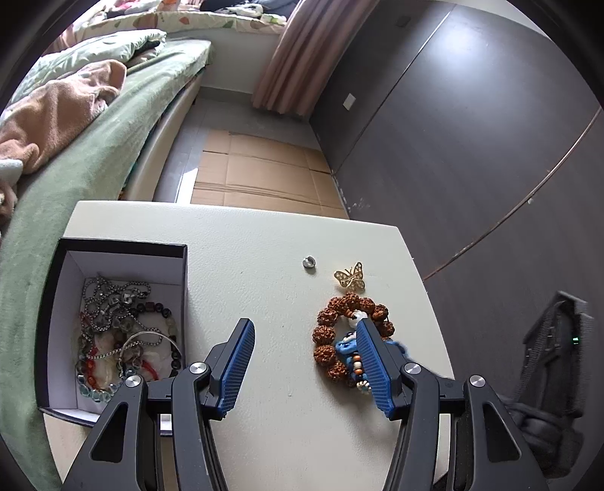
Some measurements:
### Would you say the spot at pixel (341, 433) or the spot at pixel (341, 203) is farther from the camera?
spot at pixel (341, 203)

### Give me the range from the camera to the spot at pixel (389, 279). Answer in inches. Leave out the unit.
11.0

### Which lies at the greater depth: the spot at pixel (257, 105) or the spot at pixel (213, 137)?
spot at pixel (257, 105)

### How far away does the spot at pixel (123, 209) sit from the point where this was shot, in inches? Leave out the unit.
7.1

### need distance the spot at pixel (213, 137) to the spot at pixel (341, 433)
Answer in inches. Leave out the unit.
49.7

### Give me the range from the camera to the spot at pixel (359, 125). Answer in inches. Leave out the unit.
38.4

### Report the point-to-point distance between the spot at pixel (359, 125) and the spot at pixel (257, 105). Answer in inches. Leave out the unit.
28.4

